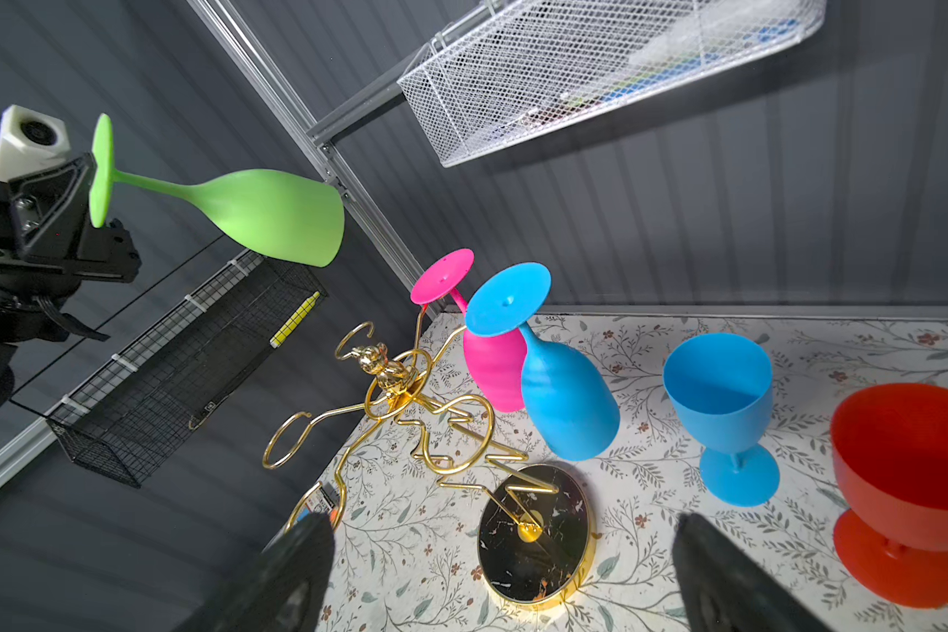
Is the gripper going to be short of the blue goblet @ x=719, y=368 even after moving 0.6 m in the direction it points?

no

Estimate the left/right move needed to align the gripper with the red goblet @ x=933, y=458. Give it in m. Round it. Number only. Positive means right.

+0.30

please estimate depth for the red goblet @ x=933, y=458
Give it in m. Round it. Number only.

0.26

